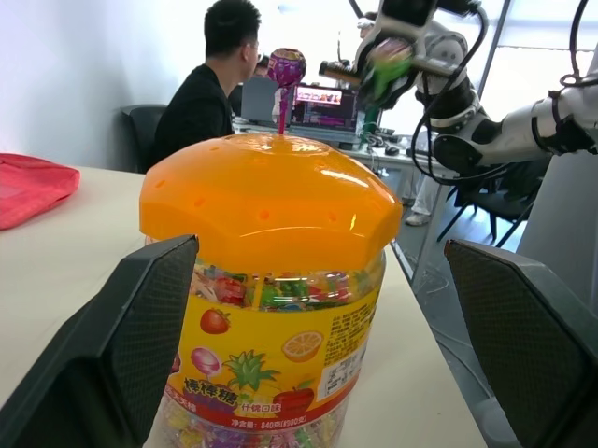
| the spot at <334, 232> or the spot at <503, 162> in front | spot at <334, 232> |
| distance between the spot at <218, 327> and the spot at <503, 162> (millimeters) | 431 |
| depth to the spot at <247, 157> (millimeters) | 160 |
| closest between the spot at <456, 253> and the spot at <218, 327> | spot at <456, 253> |
